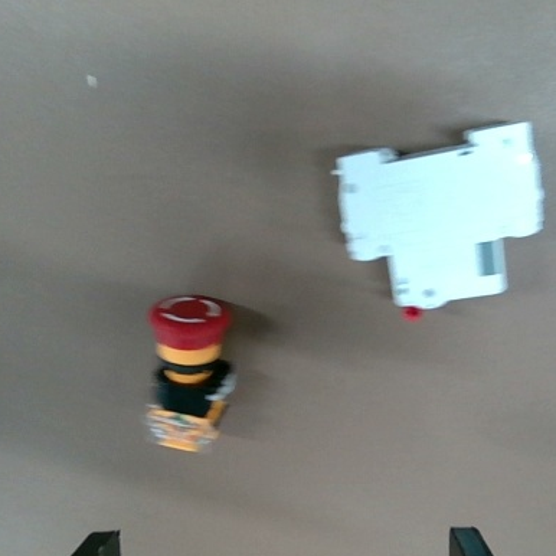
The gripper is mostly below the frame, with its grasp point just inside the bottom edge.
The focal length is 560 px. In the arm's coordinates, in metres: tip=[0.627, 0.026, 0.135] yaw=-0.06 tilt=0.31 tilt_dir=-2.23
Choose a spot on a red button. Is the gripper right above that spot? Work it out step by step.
Red button: pixel (189, 323)
Going straight down, the gripper lands at: (344, 357)
Offset right in the image ≈ -0.071 m
Offset up in the image ≈ 0.026 m
Image right, in the arm's axes = (cos(yaw), sin(yaw)) = (cos(-0.06), sin(-0.06)) = (0.998, -0.060)
Image up, in the arm's axes = (-sin(yaw), cos(yaw)) = (0.060, 0.998)
Move = offset right × image right + offset up × image up = -0.071 × (0.998, -0.060) + 0.026 × (0.060, 0.998) = (-0.069, 0.030) m
Goal = tip + move = (0.627, 0.026) + (-0.069, 0.030) = (0.558, 0.056) m
Length of the move = √((-0.069)² + 0.030²) = 0.075 m
Lined up (within 0.02 m)? 0.075 ≥ 0.02, so no
